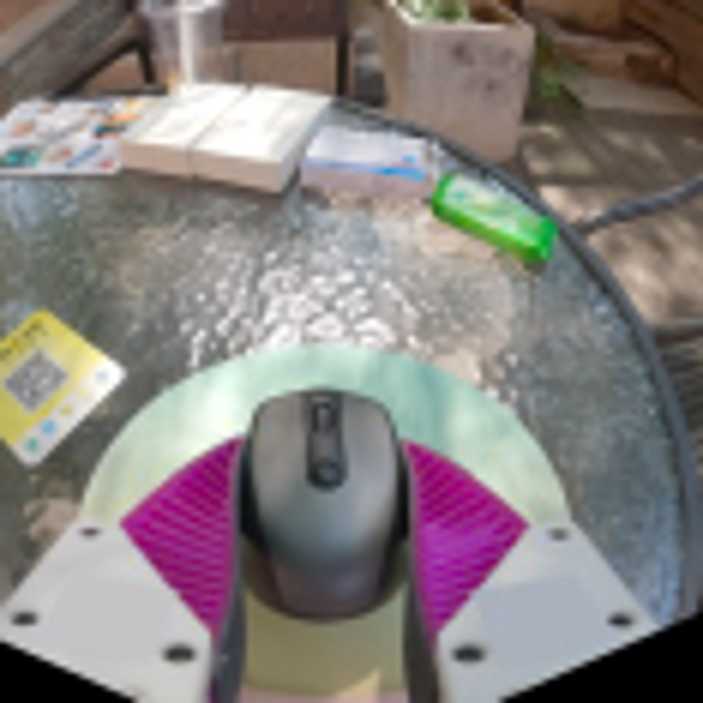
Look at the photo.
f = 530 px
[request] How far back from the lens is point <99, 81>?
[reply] About 72.6in
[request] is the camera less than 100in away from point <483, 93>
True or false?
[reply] True
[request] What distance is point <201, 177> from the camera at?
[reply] About 15.6in
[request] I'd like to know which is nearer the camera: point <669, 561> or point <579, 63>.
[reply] Point <669, 561>
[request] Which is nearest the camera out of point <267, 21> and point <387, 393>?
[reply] Point <387, 393>
